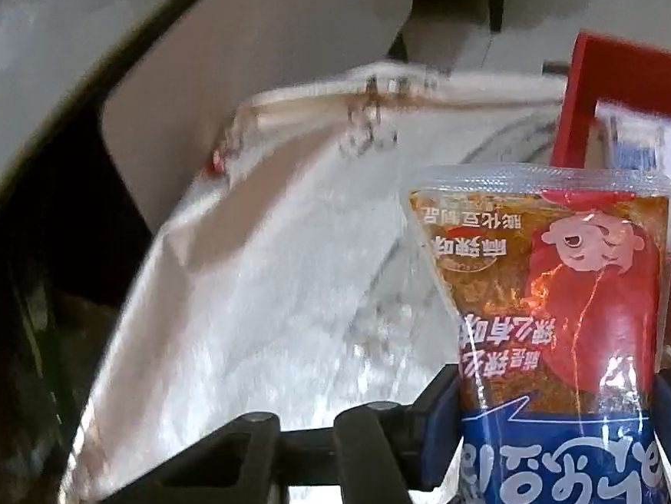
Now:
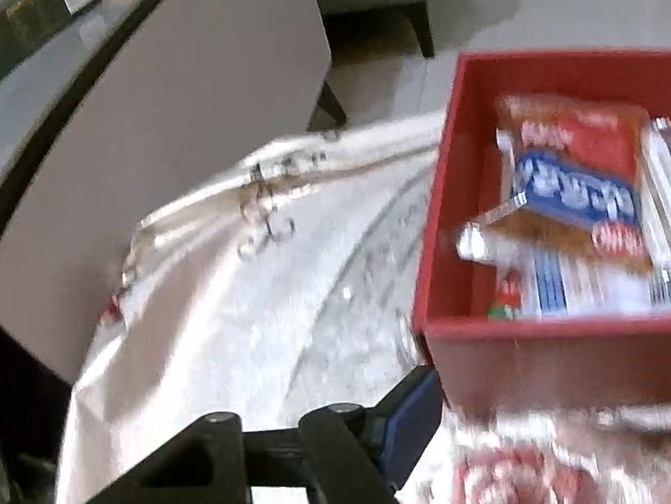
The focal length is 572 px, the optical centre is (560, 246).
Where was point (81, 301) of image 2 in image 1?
[179, 154]
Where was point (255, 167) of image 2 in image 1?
[371, 79]
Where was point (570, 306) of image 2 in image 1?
hidden
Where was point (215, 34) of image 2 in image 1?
out of view
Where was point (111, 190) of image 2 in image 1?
[228, 63]
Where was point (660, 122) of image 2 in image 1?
out of view
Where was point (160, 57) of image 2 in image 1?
out of view
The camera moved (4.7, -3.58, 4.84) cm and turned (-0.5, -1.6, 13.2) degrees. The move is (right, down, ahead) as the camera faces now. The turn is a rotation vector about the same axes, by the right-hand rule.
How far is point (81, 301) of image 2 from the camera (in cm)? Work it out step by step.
In image 1: (179, 154)
Lens distortion: too large to triangulate
Estimated depth ≈ 23.8 cm
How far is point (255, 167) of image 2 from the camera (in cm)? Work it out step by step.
In image 1: (371, 79)
Lens distortion: too large to triangulate
Estimated depth ≈ 31.5 cm
